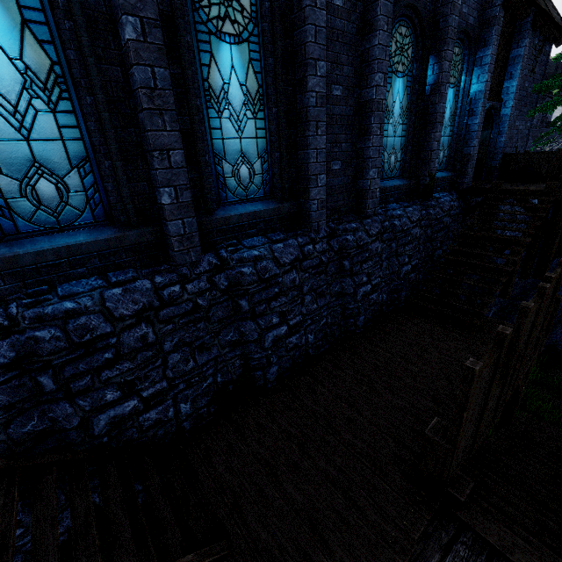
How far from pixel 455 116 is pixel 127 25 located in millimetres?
10334

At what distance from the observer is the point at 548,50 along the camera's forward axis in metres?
13.1

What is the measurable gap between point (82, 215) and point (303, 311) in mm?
4339

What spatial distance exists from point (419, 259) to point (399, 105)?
4516 millimetres

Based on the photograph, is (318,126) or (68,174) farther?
(318,126)

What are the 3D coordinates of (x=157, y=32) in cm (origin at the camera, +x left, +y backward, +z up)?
(155, -354, 313)

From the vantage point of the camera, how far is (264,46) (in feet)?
16.1

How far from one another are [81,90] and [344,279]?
593 cm

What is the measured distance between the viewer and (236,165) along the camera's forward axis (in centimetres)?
520

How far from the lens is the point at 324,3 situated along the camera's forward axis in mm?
4859

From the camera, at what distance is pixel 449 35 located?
732 centimetres

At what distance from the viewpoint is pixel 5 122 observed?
3.29m

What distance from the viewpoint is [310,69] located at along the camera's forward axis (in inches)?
199

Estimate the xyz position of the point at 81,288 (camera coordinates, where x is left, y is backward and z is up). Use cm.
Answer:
(283, -398, -11)

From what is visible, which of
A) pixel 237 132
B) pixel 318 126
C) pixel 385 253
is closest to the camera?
pixel 237 132

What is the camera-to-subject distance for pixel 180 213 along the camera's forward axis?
432 centimetres

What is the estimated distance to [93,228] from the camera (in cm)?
409

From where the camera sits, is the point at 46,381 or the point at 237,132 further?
the point at 237,132

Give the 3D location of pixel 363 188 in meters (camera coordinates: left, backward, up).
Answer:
(-2.09, -7.17, 2.36)

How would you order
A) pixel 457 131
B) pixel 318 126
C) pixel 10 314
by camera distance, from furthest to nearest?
pixel 457 131
pixel 318 126
pixel 10 314

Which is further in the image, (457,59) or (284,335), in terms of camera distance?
(457,59)

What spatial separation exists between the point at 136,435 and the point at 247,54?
653cm

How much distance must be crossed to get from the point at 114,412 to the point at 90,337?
3.96ft
